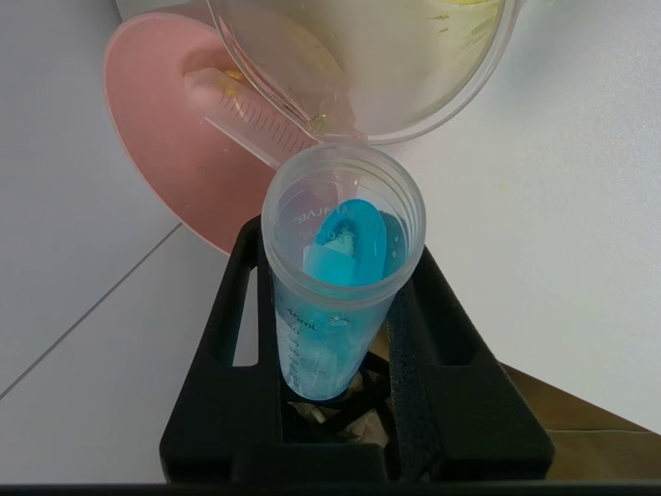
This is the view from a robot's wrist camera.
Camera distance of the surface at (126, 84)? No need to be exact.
The surface at (126, 84) sits about 0.23 metres away.
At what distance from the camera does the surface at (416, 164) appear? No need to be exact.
The surface at (416, 164) sits about 0.26 metres away.
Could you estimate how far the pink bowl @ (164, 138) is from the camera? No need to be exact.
The camera is 0.27 metres from the pink bowl @ (164, 138).
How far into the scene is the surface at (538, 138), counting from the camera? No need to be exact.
Maybe 0.22 metres.
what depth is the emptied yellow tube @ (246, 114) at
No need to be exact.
0.24 metres from the camera.
